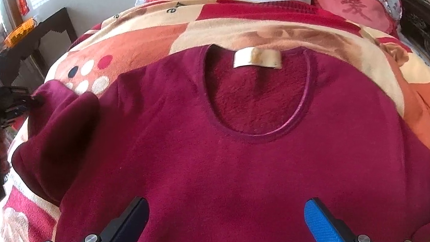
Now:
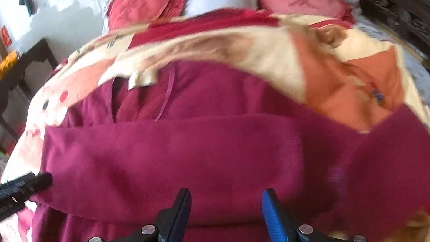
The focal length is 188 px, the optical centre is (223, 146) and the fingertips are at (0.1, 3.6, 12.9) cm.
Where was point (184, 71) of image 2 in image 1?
[323, 64]
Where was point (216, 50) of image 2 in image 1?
[335, 49]
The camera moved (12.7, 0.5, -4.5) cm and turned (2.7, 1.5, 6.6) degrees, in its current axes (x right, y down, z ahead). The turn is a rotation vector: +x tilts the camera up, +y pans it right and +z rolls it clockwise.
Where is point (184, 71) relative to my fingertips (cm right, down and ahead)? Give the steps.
Match in image 1: (323, 64)
Lens distortion: too large to triangulate
Depth ≈ 20.2 cm
Right of the camera ≈ -4.5 cm
Down from the camera ≈ -8.7 cm
From the fingertips = (right, down, depth) − fingertips = (-4.5, -8.7, 20.2) − (0.1, 3.6, 12.9) = (-4.6, -12.3, 7.3) cm
If I closed now, would that point be between the fingertips? no
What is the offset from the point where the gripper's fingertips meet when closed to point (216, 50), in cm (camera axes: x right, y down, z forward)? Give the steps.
Match in image 1: (335, 49)
Lens distortion: too large to triangulate
Depth ≈ 23.0 cm
Right of the camera ≈ -0.8 cm
Down from the camera ≈ -13.0 cm
From the fingertips = (right, down, depth) − fingertips = (-0.8, -13.0, 23.0) − (0.1, 3.6, 12.9) = (-0.9, -16.6, 10.1) cm
If I closed now, would that point be between the fingertips? no
